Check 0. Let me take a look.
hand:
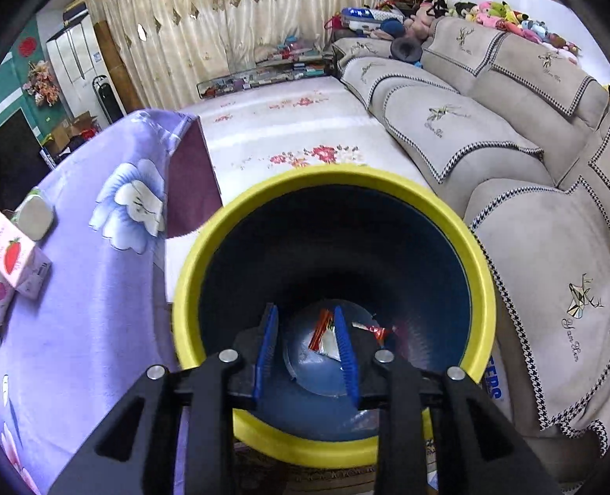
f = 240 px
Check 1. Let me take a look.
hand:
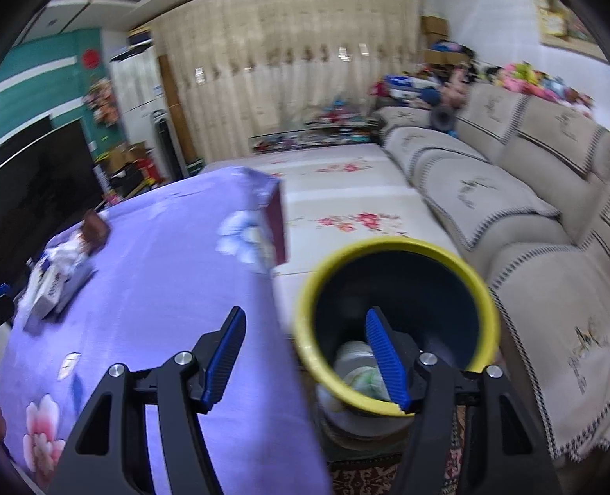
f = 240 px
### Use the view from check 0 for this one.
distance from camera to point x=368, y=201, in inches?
8.7

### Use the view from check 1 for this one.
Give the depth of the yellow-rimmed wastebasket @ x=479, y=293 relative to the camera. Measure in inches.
9.1

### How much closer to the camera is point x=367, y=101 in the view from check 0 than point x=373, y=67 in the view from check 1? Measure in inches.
32.1

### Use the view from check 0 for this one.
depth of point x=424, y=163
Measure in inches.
32.4

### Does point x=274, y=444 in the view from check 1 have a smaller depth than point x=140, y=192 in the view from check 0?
Yes.

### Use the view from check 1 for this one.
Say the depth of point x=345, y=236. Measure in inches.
43.7

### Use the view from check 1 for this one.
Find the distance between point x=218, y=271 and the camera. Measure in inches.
9.9

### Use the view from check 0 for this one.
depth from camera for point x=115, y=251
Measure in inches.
5.4

